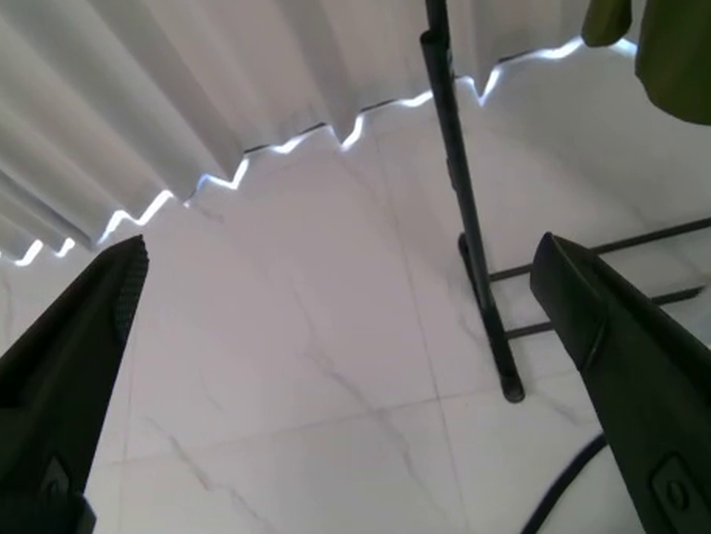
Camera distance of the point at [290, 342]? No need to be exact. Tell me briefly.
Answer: Measured from the camera, the point at [290, 342] is 128cm away.
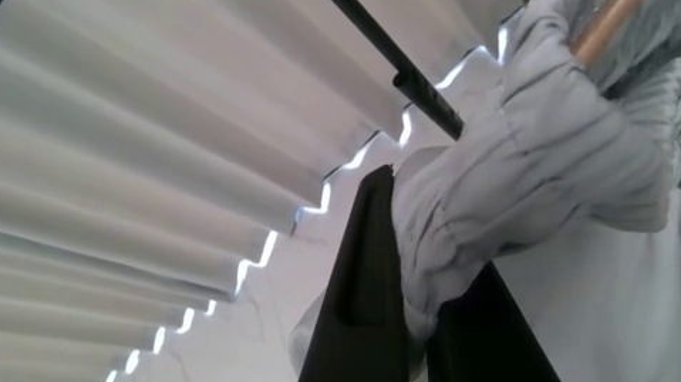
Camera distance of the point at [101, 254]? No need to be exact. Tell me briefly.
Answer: Measured from the camera, the point at [101, 254] is 153cm away.
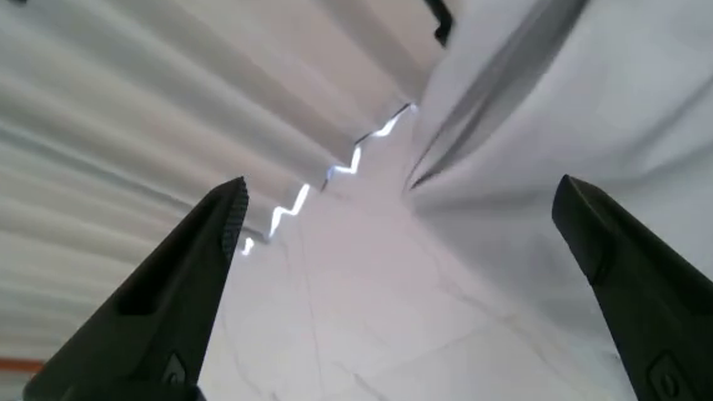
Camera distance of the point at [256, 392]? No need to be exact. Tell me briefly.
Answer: Measured from the camera, the point at [256, 392] is 154cm away.
